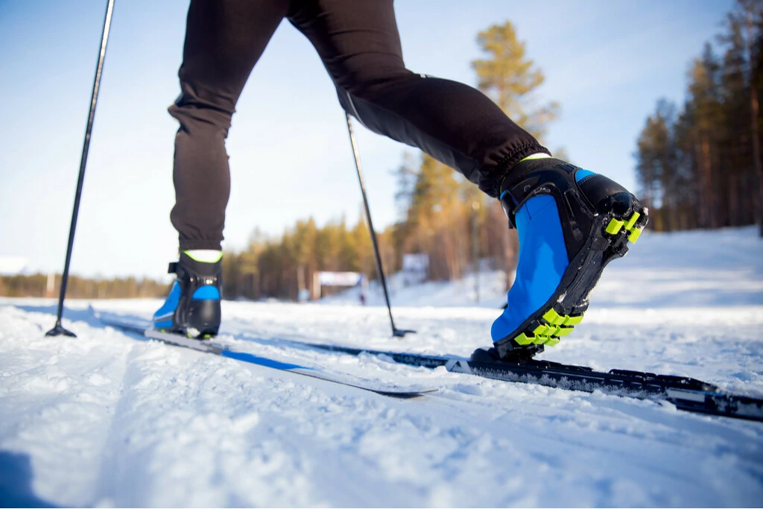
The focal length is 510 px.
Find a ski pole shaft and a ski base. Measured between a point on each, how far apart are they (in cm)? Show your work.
Ski pole shaft: at (372, 231), depth ≈ 144.5 cm
Ski base: at (267, 361), depth ≈ 81.4 cm
Offset in the image plane ≈ 28.2 cm
Depth offset = 144.5 - 81.4 = 63.1 cm
Total distance = √(offset in the image plane² + depth offset²) = √(28.2² + 63.1²) = 69.1 cm
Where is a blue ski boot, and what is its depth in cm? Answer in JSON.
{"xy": [559, 250], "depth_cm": 66.6}
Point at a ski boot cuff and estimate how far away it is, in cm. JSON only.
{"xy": [523, 188], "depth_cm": 71.2}
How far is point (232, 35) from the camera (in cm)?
95.3
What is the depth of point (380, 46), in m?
0.91
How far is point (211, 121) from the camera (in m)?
1.09
